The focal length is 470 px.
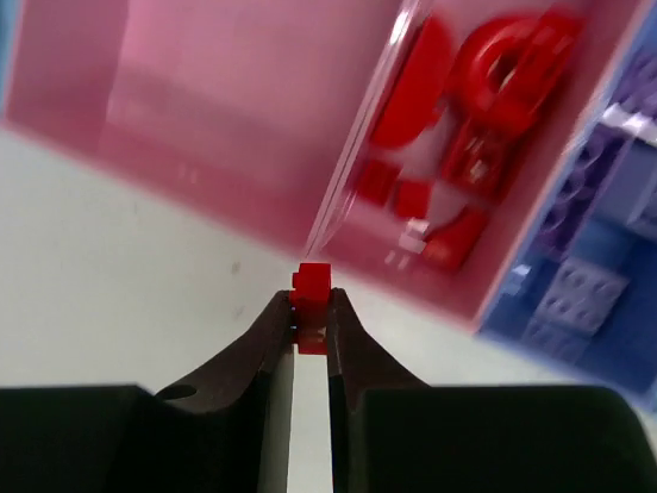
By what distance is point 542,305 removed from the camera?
23.2 centimetres

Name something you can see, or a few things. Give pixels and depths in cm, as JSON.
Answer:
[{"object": "red lego", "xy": [312, 279], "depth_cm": 14.0}]

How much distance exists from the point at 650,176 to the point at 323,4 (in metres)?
0.169

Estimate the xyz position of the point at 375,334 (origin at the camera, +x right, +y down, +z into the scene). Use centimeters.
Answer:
(2.7, 5.1, 27.4)

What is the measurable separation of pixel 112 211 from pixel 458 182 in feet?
0.658

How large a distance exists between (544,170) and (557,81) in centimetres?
4.4

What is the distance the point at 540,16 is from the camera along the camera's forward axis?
19.0 centimetres

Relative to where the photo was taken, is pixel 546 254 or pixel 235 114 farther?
pixel 235 114

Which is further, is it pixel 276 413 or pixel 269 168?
pixel 269 168

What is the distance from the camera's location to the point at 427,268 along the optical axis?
0.766 ft

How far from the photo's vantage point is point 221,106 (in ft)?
0.826

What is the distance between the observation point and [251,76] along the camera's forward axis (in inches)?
9.66

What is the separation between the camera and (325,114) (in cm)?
24.4

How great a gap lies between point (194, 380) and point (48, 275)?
0.271m

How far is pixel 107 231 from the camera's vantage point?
28.5cm

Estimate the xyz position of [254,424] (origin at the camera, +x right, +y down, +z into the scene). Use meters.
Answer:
(-0.009, 0.021, 0.055)

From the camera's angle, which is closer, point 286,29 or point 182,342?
point 286,29

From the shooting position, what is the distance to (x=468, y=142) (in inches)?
8.52
